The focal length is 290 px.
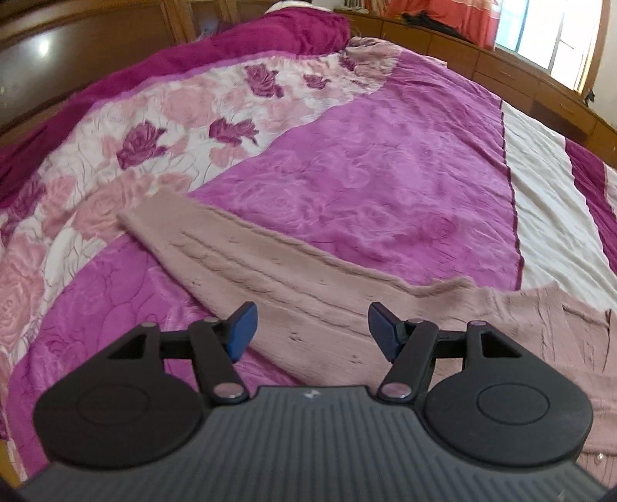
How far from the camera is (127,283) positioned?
0.734 feet

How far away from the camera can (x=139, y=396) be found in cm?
5.0

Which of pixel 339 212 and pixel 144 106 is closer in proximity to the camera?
pixel 339 212

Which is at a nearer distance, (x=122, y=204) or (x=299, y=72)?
(x=122, y=204)

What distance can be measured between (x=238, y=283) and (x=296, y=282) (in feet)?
0.172

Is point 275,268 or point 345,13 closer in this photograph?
point 275,268

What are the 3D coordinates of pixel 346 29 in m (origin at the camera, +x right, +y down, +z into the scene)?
(0.151, -0.921, 1.023)

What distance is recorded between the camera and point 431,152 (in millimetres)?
523

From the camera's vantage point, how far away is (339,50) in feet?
3.329

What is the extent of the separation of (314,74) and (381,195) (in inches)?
24.56

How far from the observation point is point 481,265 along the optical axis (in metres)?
0.319

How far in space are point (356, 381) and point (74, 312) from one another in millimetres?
254

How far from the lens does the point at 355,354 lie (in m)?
0.213

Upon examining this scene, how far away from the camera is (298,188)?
1.223ft

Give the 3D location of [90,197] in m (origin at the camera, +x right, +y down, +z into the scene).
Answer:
(-0.289, -0.052, 0.288)

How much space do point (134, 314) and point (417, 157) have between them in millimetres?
501

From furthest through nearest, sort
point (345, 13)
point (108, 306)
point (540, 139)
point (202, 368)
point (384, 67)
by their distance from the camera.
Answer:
1. point (345, 13)
2. point (384, 67)
3. point (540, 139)
4. point (108, 306)
5. point (202, 368)

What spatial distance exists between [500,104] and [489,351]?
1115 millimetres

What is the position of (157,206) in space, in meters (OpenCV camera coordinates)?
(-0.183, -0.036, 0.302)

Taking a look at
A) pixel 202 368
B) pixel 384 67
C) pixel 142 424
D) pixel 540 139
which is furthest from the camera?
pixel 384 67

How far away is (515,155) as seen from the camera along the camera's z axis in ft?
1.985

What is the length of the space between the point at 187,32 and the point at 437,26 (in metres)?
1.939

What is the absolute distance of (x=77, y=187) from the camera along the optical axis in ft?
0.911
